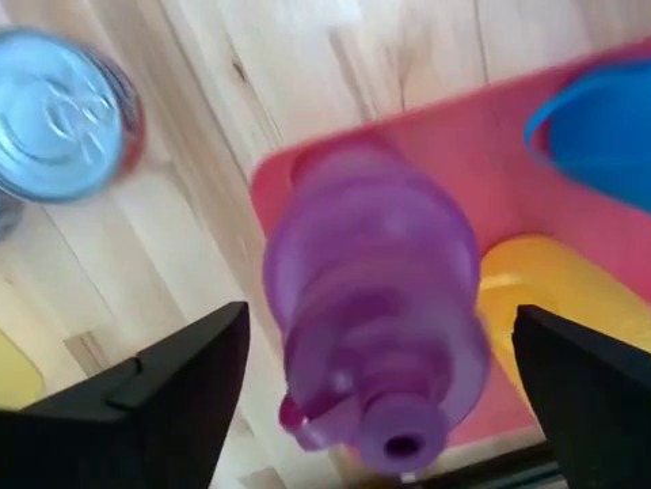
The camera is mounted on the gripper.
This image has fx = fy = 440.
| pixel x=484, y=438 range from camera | 31.7 centimetres |
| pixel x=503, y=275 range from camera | 22.7 centimetres |
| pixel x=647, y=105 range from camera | 16.3 centimetres |
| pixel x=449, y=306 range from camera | 10.1 centimetres |
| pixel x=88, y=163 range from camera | 23.4 centimetres |
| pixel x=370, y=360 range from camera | 9.3 centimetres |
